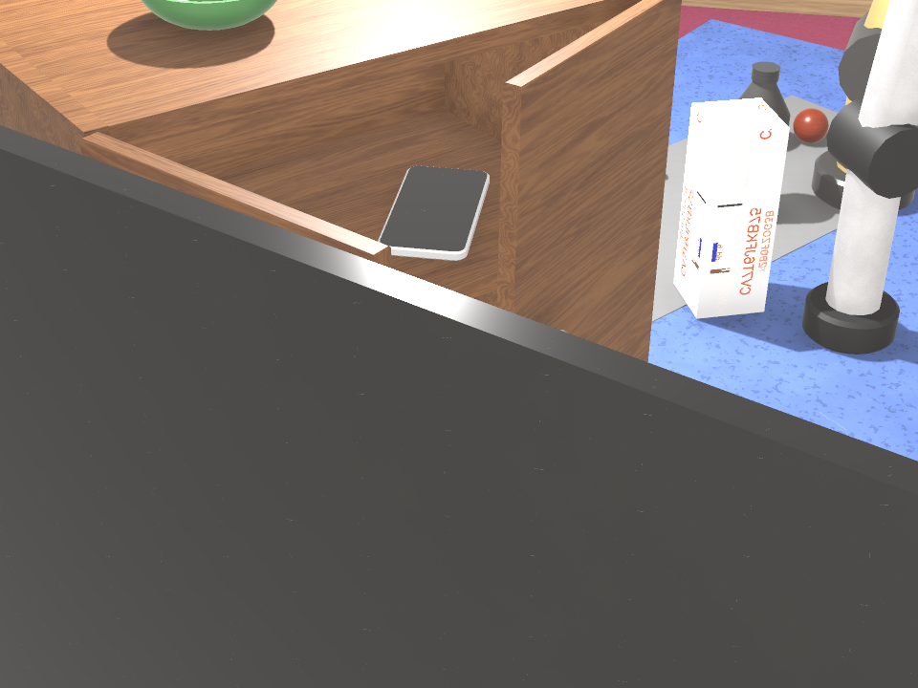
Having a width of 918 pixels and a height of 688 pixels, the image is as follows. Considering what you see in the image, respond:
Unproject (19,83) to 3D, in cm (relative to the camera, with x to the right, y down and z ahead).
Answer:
(-28.0, -16.6, 96.6)

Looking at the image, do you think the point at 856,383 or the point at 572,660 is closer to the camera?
the point at 572,660

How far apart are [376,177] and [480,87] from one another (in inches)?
5.49

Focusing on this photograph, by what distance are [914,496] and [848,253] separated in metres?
0.898

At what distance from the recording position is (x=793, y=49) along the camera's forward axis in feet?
6.977

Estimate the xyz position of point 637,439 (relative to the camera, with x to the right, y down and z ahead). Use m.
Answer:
(0.074, 0.039, 0.630)

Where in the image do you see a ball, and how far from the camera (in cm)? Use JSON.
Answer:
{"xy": [811, 125], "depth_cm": 183.4}

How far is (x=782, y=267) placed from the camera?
1604mm

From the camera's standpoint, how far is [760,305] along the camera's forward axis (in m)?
1.518

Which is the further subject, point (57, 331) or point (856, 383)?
point (856, 383)

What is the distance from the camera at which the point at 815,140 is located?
1.846 metres

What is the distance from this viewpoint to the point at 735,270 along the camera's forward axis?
1.489 m

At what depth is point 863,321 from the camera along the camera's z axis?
1.446 meters

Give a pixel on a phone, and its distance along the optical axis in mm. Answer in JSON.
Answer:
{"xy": [435, 213], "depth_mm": 1221}

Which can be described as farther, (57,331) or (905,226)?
(905,226)

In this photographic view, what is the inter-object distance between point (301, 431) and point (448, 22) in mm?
408

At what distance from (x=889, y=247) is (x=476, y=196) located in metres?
0.431

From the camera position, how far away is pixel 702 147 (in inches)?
56.87

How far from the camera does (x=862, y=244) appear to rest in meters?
1.415
